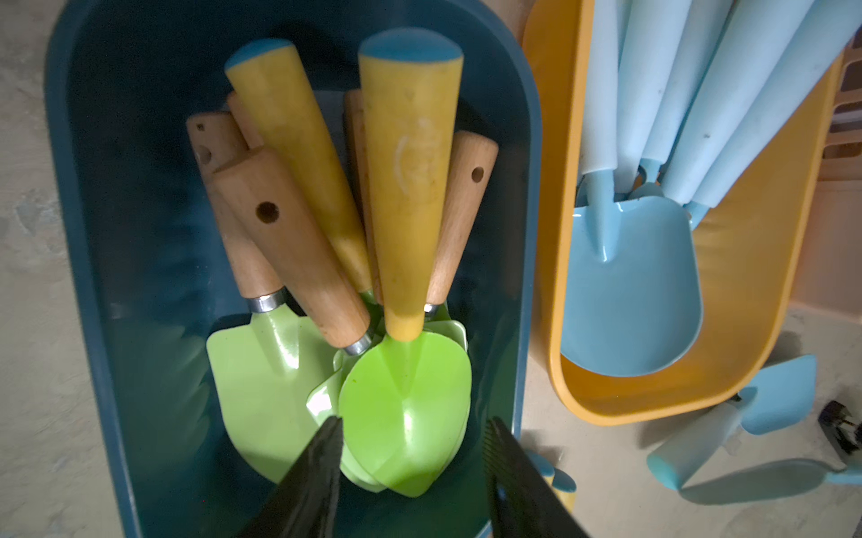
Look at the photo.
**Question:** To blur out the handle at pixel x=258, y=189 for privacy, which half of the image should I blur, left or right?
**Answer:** Left

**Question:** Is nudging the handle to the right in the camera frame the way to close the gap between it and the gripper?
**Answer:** Yes

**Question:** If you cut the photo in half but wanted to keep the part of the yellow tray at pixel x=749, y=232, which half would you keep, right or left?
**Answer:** Right

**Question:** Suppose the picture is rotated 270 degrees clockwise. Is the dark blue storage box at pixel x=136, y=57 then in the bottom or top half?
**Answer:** Bottom

